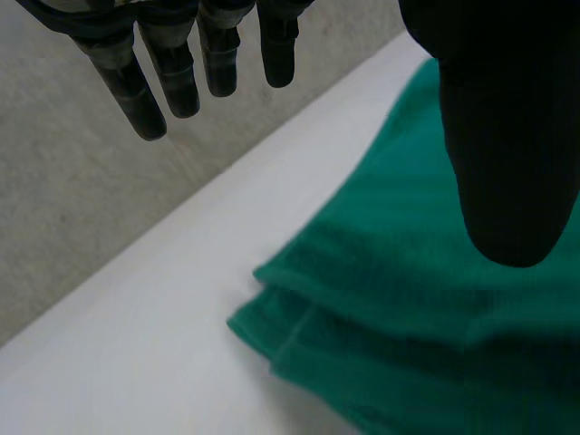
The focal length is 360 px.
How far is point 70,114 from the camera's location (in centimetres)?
55.7

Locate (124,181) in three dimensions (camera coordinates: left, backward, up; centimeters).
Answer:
(28.6, -60.9, 6.7)

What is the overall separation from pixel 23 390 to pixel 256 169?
0.41 meters

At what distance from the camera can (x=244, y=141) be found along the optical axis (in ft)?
2.30

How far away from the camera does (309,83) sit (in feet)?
2.45

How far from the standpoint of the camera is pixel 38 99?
1.754 ft

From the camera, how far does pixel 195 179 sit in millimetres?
666

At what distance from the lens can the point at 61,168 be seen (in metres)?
0.56

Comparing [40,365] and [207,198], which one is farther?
[207,198]

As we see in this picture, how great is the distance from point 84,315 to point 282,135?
438 millimetres

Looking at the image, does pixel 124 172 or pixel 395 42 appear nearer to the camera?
pixel 124 172

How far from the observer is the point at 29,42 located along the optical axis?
520 millimetres

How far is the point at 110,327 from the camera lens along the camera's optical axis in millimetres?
391

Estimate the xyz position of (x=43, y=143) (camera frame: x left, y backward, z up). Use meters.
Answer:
(0.382, -0.546, 0.119)

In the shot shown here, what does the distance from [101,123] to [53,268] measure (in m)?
0.25

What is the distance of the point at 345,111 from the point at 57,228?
50.9cm

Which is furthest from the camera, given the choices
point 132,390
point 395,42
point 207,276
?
point 395,42

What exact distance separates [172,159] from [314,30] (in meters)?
0.40

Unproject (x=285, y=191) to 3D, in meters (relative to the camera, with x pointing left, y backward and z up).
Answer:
(0.007, -0.456, 0.037)

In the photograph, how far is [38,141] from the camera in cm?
54.3

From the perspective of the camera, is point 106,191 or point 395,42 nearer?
point 106,191

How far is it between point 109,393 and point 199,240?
21.0cm

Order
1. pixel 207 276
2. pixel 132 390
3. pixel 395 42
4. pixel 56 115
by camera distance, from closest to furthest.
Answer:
pixel 132 390
pixel 207 276
pixel 56 115
pixel 395 42
